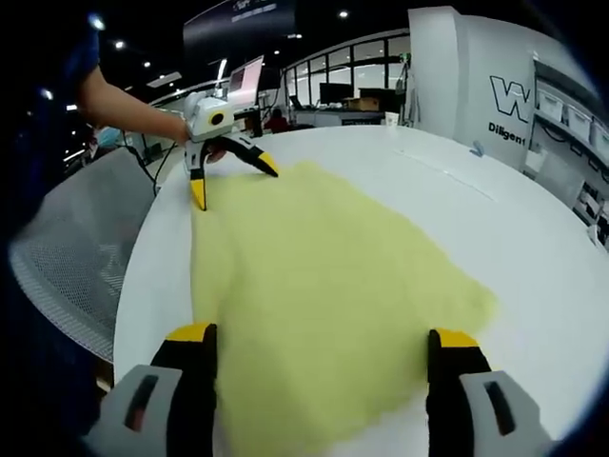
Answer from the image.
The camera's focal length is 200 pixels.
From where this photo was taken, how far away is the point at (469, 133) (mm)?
1694 millimeters, roughly.

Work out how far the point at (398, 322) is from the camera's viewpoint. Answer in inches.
Its depth is about 4.6 inches.

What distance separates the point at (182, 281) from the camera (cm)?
Somewhere near 15.8 centimeters.

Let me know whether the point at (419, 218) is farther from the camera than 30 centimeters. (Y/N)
N.

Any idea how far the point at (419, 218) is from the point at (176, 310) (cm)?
It comes to 26.9 centimeters.

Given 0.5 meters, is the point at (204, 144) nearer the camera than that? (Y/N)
Y.

